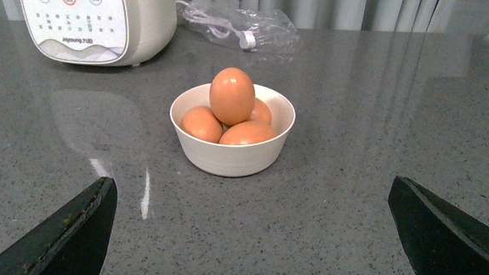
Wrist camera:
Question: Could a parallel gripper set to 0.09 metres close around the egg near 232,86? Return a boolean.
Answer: True

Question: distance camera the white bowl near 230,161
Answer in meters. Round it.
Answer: 0.29

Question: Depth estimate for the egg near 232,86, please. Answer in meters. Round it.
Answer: 0.30

